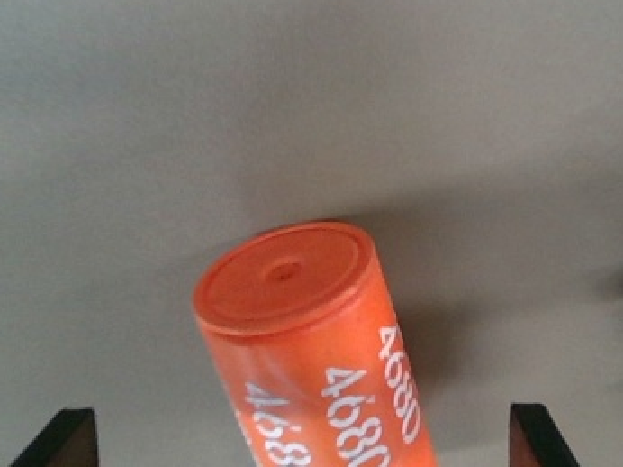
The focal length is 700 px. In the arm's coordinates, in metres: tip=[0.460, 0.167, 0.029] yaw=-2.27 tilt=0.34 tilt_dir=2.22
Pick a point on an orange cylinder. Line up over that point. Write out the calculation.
Orange cylinder: at (321, 392)
Going straight down, the gripper lands at: (307, 421)
Gap right in the image: about 0.004 m
Gap up in the image: about 0.012 m
Image right, in the arm's axes = (cos(yaw), sin(yaw)) = (cos(-2.27), sin(-2.27)) = (-0.644, -0.765)
Image up, in the arm's axes = (-sin(yaw), cos(yaw)) = (0.765, -0.644)
Move = gap right * image right + gap up * image up = 0.004 * (-0.644, -0.765) + 0.012 * (0.765, -0.644) = (0.007, -0.011) m
New position = tip + move = (0.460, 0.167) + (0.007, -0.011) = (0.467, 0.156) m
Distance to move = sqrt(0.007^2 + (-0.011)^2) = 0.013 m
Already lined up (within 0.02 m)? 0.013 < 0.02, so yes
